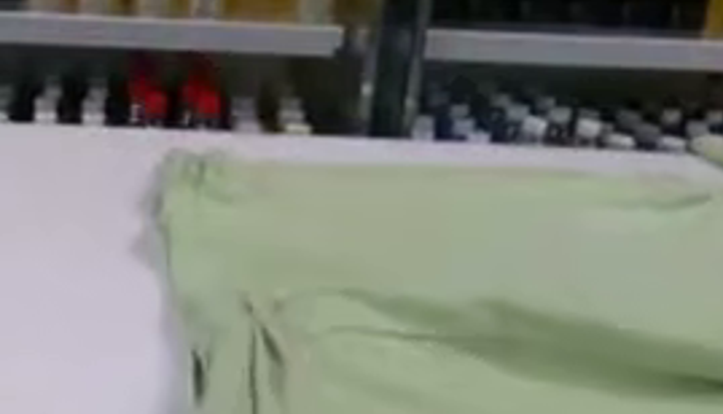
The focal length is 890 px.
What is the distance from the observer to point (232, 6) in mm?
1223

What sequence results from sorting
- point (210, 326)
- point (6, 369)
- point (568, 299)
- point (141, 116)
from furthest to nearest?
point (141, 116) > point (568, 299) > point (210, 326) > point (6, 369)

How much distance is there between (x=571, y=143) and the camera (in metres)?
1.40

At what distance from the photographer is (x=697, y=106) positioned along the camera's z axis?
1.61 metres

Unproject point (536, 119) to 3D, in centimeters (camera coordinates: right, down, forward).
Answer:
(24.5, -12.6, 137.3)

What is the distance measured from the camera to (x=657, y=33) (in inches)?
53.88

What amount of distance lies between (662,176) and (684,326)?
0.19 meters

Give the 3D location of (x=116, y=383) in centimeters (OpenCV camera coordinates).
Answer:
(-8.2, 5.9, 28.7)

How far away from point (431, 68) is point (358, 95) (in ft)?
1.19

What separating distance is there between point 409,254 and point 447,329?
64mm

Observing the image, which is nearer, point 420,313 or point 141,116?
point 420,313

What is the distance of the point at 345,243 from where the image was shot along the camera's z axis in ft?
1.36

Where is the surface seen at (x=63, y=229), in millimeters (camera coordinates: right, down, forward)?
(-135, 10, 385)

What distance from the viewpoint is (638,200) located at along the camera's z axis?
509mm

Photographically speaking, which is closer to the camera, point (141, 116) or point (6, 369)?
point (6, 369)

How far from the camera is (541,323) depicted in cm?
36.0

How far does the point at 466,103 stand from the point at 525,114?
0.12 meters

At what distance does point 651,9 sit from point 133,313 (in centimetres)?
119.3

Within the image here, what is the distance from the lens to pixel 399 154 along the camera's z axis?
1.781ft

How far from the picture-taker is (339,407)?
0.973 ft

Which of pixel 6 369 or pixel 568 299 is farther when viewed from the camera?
pixel 568 299

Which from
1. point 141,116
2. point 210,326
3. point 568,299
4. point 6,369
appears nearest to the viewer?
point 6,369

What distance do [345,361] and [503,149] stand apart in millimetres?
284
